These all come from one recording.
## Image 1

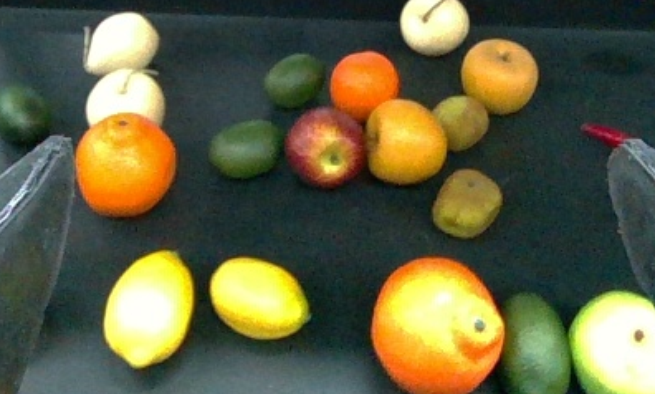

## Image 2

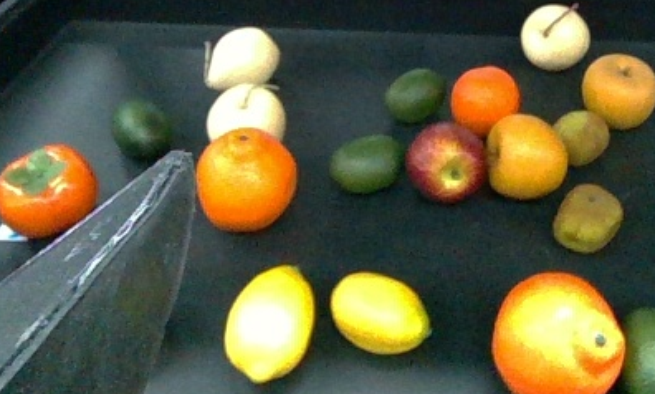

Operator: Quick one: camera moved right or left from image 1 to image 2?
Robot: left
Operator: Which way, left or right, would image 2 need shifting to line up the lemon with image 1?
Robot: left
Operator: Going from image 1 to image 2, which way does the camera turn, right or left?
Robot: left
